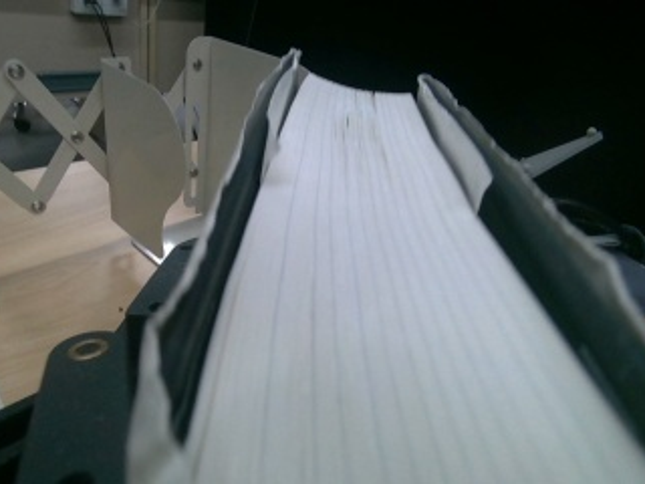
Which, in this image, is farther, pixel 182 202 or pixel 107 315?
pixel 182 202

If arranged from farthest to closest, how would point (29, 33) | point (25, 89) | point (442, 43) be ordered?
point (29, 33)
point (442, 43)
point (25, 89)

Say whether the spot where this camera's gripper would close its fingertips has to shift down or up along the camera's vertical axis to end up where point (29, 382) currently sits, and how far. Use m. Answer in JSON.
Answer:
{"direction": "down", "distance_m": 0.077}

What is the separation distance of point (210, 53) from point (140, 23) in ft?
4.63

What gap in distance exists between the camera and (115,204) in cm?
35.2

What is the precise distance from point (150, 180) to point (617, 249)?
1.098 feet

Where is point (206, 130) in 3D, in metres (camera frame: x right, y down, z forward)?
(-0.108, -0.104, 0.398)

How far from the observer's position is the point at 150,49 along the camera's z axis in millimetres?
1572

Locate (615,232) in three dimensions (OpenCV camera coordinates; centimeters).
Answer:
(20.6, -0.6, 32.3)

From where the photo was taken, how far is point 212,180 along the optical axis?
1.364 ft

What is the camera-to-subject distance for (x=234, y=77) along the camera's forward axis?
355 mm

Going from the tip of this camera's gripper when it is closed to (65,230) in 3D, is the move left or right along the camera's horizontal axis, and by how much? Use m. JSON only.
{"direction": "left", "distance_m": 0.230}

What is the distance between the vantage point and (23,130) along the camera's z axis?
1938 mm

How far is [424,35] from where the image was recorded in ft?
3.34

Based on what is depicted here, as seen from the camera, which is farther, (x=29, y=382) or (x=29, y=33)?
(x=29, y=33)

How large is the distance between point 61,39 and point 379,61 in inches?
40.85

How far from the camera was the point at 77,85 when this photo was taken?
1.46 metres

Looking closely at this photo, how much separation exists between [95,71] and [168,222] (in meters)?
1.38

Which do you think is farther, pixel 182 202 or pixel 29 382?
pixel 182 202

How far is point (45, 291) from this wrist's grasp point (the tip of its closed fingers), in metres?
0.28

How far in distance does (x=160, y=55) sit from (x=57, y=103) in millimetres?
1522

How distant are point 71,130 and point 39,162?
1.76 m

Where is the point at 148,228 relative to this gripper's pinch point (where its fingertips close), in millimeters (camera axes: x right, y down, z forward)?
(-136, -18, 217)

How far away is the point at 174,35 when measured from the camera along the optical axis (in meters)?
1.62

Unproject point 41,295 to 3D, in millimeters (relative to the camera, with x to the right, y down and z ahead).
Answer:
(-207, 39, 305)

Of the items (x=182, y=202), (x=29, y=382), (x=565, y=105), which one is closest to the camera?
(x=29, y=382)

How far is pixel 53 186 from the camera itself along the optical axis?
31.7cm
